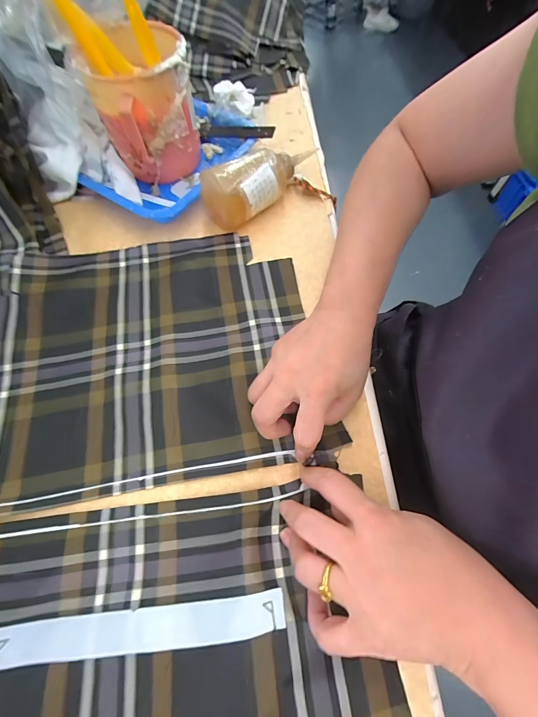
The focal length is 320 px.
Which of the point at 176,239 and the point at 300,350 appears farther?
the point at 176,239

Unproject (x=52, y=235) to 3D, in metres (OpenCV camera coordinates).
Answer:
(-0.268, -0.153, 0.391)

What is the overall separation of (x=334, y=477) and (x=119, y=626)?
18.1cm

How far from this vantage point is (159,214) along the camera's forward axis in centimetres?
37.3

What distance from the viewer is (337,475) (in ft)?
0.732

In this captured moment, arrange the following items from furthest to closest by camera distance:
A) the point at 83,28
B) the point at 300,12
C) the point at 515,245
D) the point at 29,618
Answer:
the point at 300,12 → the point at 83,28 → the point at 29,618 → the point at 515,245

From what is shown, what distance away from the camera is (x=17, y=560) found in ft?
0.797

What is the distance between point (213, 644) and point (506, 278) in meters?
0.303

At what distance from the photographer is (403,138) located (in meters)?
0.280

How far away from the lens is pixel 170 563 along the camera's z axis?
0.243 metres

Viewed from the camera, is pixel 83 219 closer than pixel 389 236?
No

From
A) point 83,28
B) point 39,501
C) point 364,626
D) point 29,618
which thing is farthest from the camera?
point 83,28

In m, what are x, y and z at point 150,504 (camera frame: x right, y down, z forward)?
(-0.097, 0.120, 0.260)

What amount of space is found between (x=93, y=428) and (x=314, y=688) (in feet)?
0.851

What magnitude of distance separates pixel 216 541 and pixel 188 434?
9.0 centimetres

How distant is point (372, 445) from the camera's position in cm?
27.2

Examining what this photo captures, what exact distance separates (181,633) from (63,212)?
468mm

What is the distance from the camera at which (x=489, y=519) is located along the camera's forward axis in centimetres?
21.0

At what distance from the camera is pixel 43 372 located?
1.037 ft

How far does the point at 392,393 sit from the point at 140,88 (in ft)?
1.357

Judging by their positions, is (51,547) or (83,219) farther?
(83,219)

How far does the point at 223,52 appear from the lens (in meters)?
0.526

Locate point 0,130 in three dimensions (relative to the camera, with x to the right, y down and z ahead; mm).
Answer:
(-314, -266, 368)
